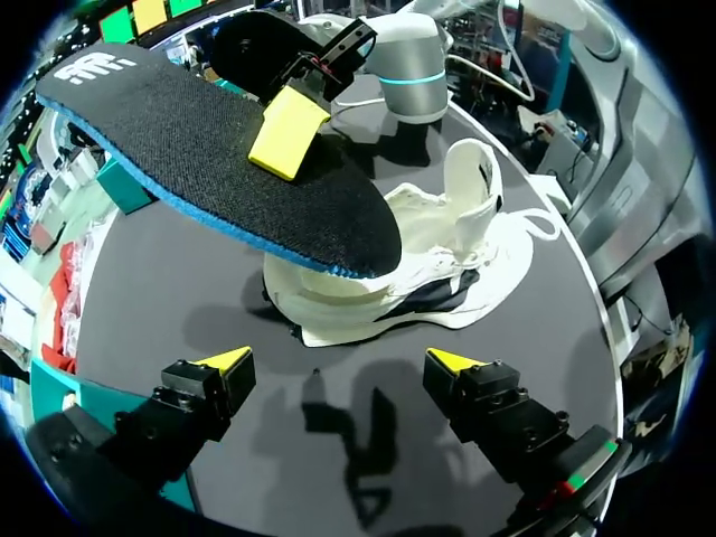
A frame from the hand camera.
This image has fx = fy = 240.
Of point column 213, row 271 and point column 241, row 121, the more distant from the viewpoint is point column 213, row 271.
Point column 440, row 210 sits 18.3 centimetres from the camera.
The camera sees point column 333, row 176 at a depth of 11.5 centimetres.
